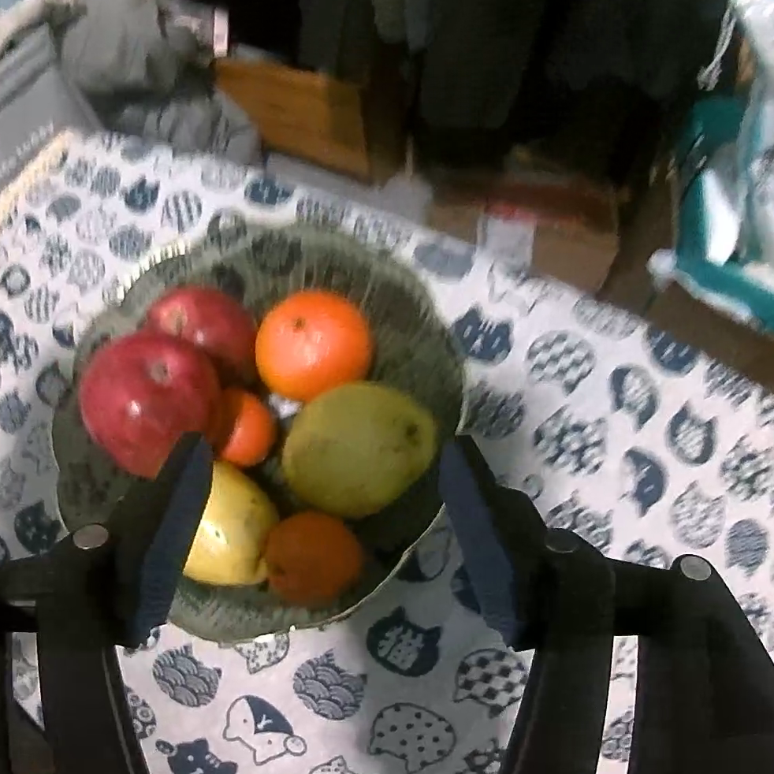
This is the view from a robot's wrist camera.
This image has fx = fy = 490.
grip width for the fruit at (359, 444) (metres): 0.07
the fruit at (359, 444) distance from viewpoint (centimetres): 21
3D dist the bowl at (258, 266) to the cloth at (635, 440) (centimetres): 27
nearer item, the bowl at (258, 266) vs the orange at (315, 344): orange
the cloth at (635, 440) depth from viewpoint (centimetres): 23
